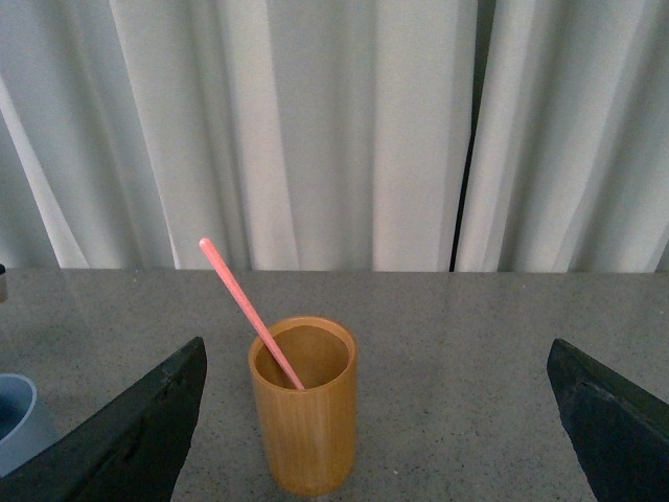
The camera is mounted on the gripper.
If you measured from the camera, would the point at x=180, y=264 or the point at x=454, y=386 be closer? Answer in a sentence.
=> For the point at x=180, y=264 versus the point at x=454, y=386, closer to the camera is the point at x=454, y=386.
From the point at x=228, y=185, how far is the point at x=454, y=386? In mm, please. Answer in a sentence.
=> As the crow flies, the point at x=228, y=185 to the point at x=454, y=386 is 418 millimetres.
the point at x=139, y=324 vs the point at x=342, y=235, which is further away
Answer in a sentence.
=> Between the point at x=139, y=324 and the point at x=342, y=235, the object deeper in the scene is the point at x=342, y=235.
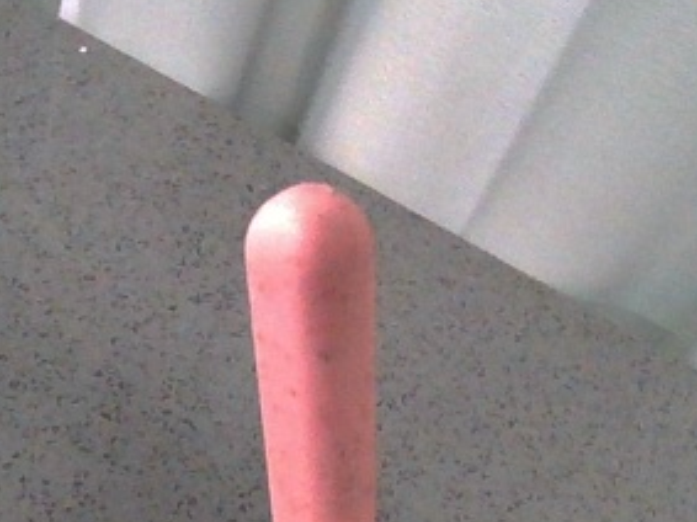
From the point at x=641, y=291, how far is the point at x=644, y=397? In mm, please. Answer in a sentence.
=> As the crow flies, the point at x=641, y=291 to the point at x=644, y=397 is 67 millimetres.
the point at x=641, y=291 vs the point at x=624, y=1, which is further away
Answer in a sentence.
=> Between the point at x=641, y=291 and the point at x=624, y=1, the object deeper in the scene is the point at x=641, y=291.
